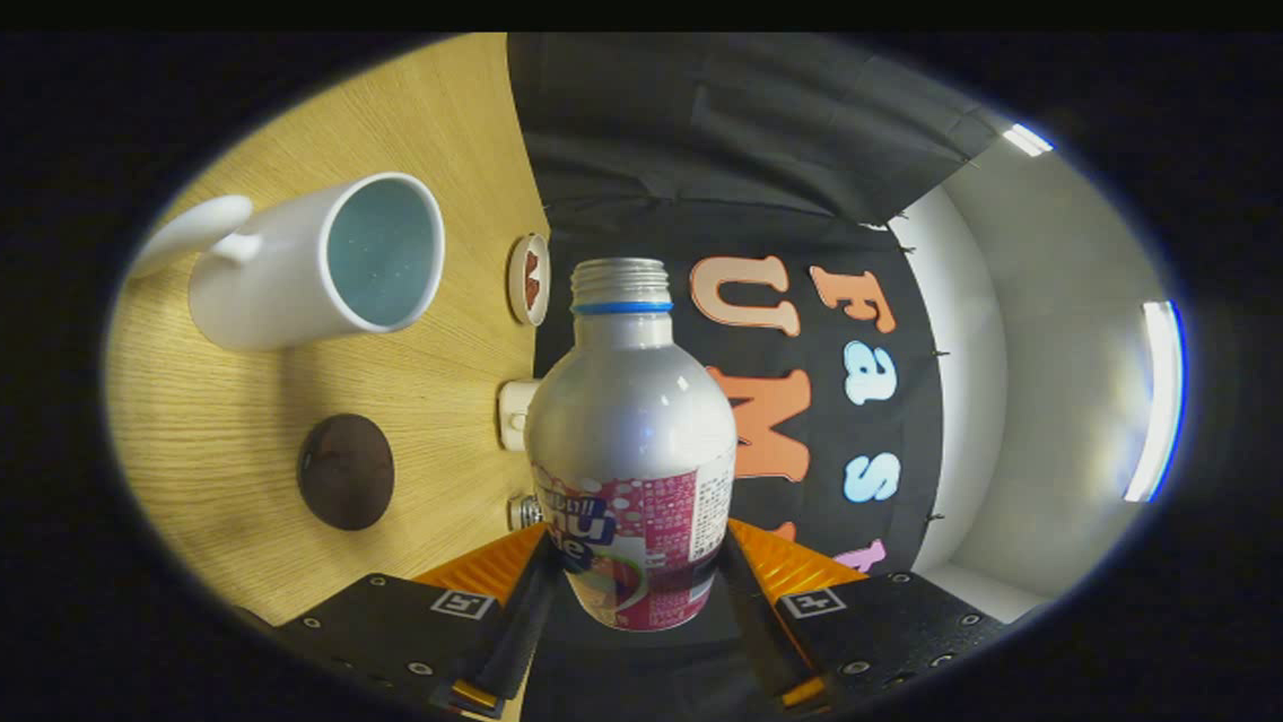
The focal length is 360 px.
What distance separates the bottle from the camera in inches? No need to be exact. About 4 inches
